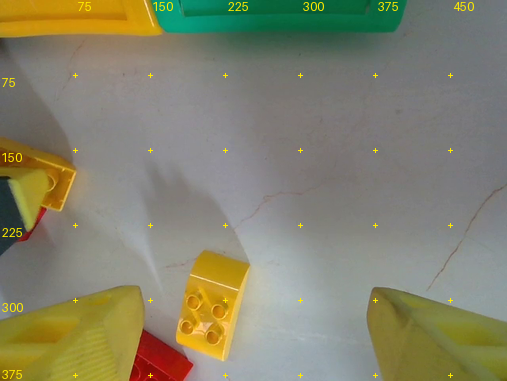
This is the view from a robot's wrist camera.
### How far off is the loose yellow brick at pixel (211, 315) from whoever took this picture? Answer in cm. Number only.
17.8

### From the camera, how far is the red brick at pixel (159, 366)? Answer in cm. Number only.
18.7

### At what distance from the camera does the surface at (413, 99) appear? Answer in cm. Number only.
16.8

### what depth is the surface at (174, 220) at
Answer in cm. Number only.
20.4

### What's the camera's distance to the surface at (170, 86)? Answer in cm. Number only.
20.0

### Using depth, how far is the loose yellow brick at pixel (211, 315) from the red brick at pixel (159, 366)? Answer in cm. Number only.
4.9

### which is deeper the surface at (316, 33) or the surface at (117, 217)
surface at (117, 217)

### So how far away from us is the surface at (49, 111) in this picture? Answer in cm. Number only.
22.3

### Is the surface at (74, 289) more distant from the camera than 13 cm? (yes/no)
yes

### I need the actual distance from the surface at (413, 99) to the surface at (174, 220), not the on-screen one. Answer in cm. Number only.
15.9

